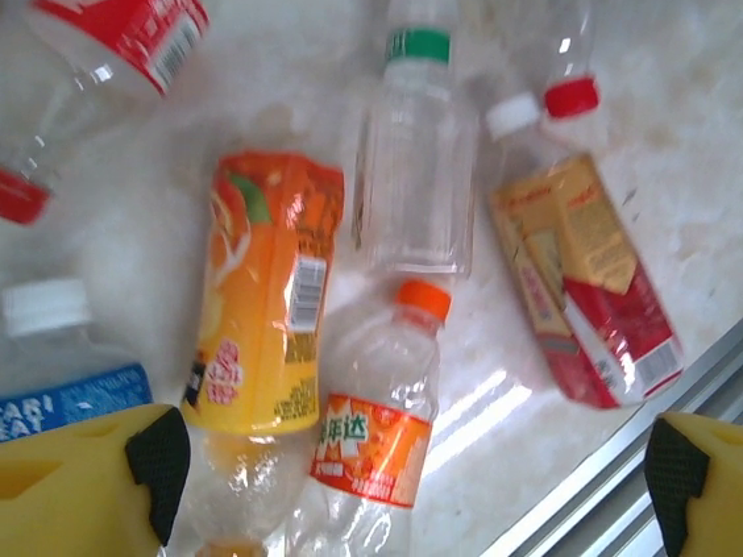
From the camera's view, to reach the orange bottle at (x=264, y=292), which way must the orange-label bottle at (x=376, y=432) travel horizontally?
left
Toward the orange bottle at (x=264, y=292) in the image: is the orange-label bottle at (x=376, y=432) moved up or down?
up
